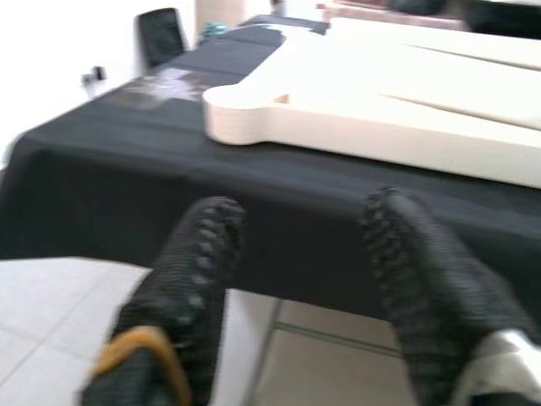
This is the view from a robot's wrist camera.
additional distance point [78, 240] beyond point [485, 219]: 64 mm
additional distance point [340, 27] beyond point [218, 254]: 455 mm
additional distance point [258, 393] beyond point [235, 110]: 538 mm
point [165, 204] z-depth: 256 mm
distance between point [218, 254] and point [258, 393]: 840 mm
